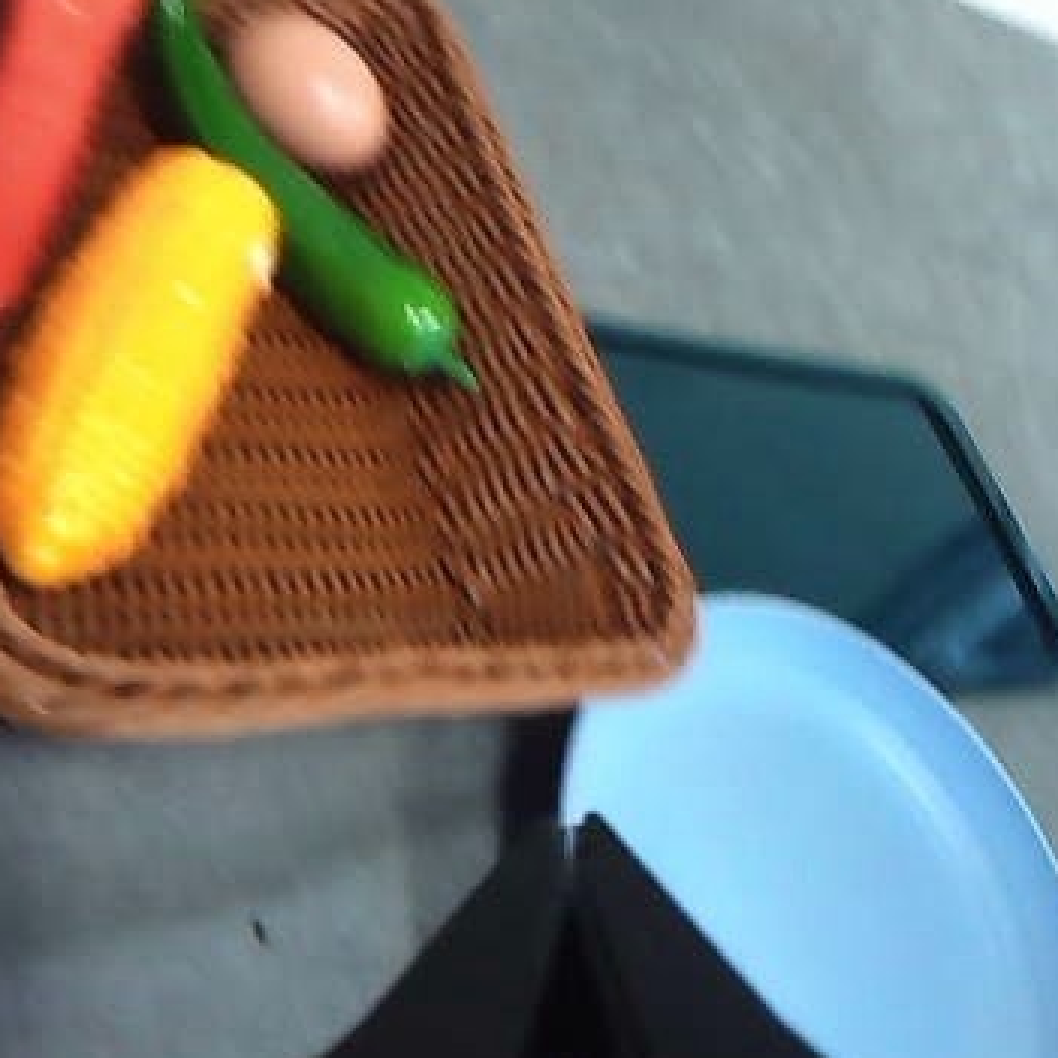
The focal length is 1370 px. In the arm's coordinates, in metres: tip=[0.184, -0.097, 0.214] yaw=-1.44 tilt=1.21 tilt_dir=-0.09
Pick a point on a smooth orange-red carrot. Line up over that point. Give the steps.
Smooth orange-red carrot: at (52, 46)
Where the gripper would land: below the picture
Error right in the picture ~ -0.091 m
Error up in the picture ~ 0.283 m
Picture right, in the arm's axes = (cos(yaw), sin(yaw)) = (cos(-1.44), sin(-1.44)) = (0.130, -0.991)
Picture up, in the arm's axes = (-sin(yaw), cos(yaw)) = (0.991, 0.130)
Move = error right * picture right + error up * picture up = -0.091 * (0.130, -0.991) + 0.283 * (0.991, 0.130) = (0.269, 0.127) m
Target = tip + move = (0.184, -0.097) + (0.269, 0.127) = (0.453, 0.030) m
Distance to move = sqrt(0.269**2 + 0.127**2) = 0.297 m
Lined up before moving (within 0.02 m)? 0.297 >= 0.02, so no
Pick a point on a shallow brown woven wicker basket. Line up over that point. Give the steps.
Shallow brown woven wicker basket: at (342, 589)
Where the gripper would land: below the picture
Error right in the picture ~ 0.028 m
Error up in the picture ~ 0.185 m
Picture right, in the arm's axes = (cos(yaw), sin(yaw)) = (cos(-1.44), sin(-1.44)) = (0.130, -0.991)
Picture up, in the arm's axes = (-sin(yaw), cos(yaw)) = (0.991, 0.130)
Move = error right * picture right + error up * picture up = 0.028 * (0.130, -0.991) + 0.185 * (0.991, 0.130) = (0.187, -0.004) m
Target = tip + move = (0.184, -0.097) + (0.187, -0.004) = (0.371, -0.101) m
Distance to move = sqrt(0.187**2 + (-0.004)**2) = 0.187 m
Lined up before moving (within 0.02 m)? 0.187 >= 0.02, so no
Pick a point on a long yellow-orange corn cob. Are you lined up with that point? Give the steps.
Long yellow-orange corn cob: at (131, 360)
Where the gripper would land: below the picture
Error right in the picture ~ -0.045 m
Error up in the picture ~ 0.188 m
Picture right, in the arm's axes = (cos(yaw), sin(yaw)) = (cos(-1.44), sin(-1.44)) = (0.130, -0.991)
Picture up, in the arm's axes = (-sin(yaw), cos(yaw)) = (0.991, 0.130)
Move = error right * picture right + error up * picture up = -0.045 * (0.130, -0.991) + 0.188 * (0.991, 0.130) = (0.180, 0.069) m
Target = tip + move = (0.184, -0.097) + (0.180, 0.069) = (0.364, -0.028) m
Distance to move = sqrt(0.180**2 + 0.069**2) = 0.193 m
Lined up (within 0.02 m)? 0.193 >= 0.02, so no
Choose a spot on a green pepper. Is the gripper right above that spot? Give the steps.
Green pepper: at (311, 236)
Where the gripper would land: below the picture
Error right in the picture ~ -0.009 m
Error up in the picture ~ 0.285 m
Picture right, in the arm's axes = (cos(yaw), sin(yaw)) = (cos(-1.44), sin(-1.44)) = (0.130, -0.991)
Picture up, in the arm's axes = (-sin(yaw), cos(yaw)) = (0.991, 0.130)
Move = error right * picture right + error up * picture up = -0.009 * (0.130, -0.991) + 0.285 * (0.991, 0.130) = (0.281, 0.046) m
Target = tip + move = (0.184, -0.097) + (0.281, 0.046) = (0.465, -0.051) m
Distance to move = sqrt(0.281**2 + 0.046**2) = 0.285 m
Lined up (within 0.02 m)? 0.285 >= 0.02, so no
